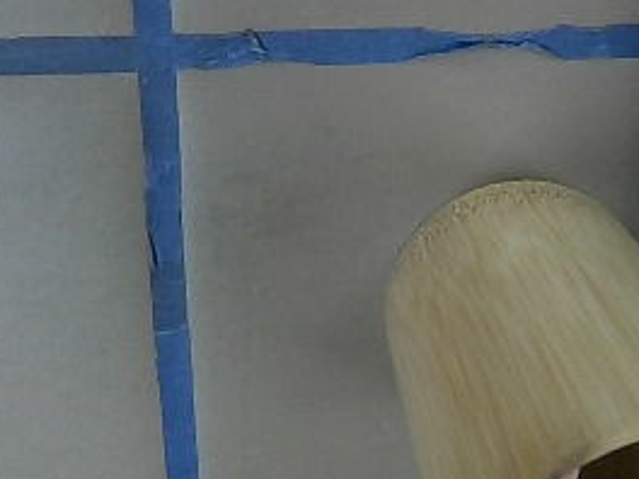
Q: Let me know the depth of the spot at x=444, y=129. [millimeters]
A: Somewhere near 315 millimeters.
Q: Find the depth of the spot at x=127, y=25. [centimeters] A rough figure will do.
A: It's roughly 30 centimeters from the lens.
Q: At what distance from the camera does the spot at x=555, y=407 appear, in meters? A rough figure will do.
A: Looks like 0.22 meters.
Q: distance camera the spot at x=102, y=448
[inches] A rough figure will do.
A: 14 inches.
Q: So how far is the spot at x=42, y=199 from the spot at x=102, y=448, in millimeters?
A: Looks like 83 millimeters.
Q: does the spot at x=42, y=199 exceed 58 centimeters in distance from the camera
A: No
